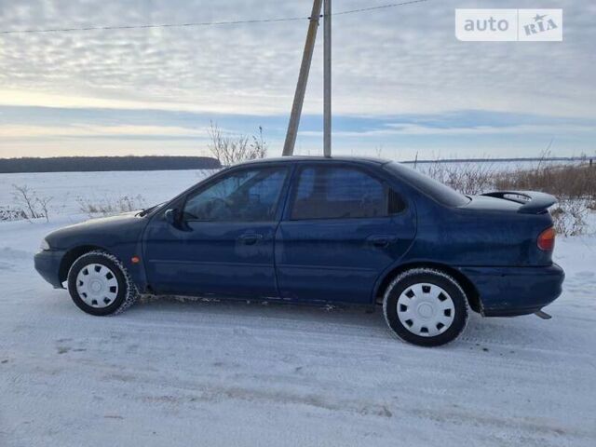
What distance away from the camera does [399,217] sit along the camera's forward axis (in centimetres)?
369

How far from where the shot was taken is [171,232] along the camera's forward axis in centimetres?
421

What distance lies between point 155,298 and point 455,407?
3322mm

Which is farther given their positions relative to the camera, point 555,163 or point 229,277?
point 555,163

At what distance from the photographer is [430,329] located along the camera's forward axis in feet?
12.0

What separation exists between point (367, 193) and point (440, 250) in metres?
0.76

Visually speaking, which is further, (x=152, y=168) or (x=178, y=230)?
(x=152, y=168)

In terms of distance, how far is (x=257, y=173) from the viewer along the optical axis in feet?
13.5

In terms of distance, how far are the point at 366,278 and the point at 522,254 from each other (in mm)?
1217

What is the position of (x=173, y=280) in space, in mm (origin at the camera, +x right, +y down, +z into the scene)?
(-1175, 541, 4277)

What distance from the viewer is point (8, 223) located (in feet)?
32.1

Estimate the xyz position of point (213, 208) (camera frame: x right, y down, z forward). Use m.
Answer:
(-0.78, -0.14, 4.18)

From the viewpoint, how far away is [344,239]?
3.78m

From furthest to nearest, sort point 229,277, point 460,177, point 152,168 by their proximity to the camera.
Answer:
point 152,168
point 460,177
point 229,277

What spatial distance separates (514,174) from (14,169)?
203 feet

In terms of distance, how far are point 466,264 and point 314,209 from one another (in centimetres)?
132

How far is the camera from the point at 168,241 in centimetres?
422

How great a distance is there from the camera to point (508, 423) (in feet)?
8.77

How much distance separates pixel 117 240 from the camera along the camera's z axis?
171 inches

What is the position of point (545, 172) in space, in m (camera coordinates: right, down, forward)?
(7.74, -1.59, 14.17)

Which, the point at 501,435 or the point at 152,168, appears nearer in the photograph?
the point at 501,435

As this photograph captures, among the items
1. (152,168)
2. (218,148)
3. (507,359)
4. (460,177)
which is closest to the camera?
(507,359)

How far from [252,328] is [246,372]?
800 mm
